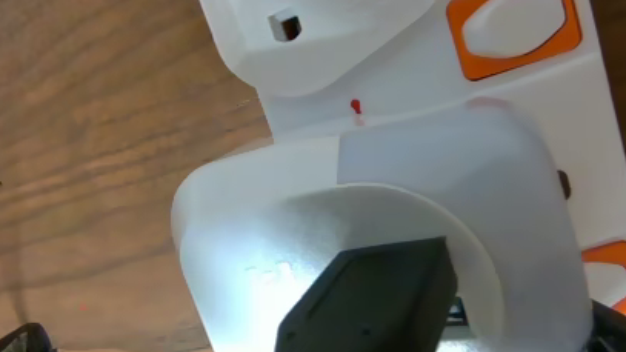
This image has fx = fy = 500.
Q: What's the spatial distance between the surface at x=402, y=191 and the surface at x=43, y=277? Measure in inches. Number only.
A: 6.9
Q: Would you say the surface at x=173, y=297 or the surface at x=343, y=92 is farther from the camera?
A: surface at x=173, y=297
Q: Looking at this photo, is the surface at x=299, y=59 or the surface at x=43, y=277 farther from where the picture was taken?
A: surface at x=43, y=277
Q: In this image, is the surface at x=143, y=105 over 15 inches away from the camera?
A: No
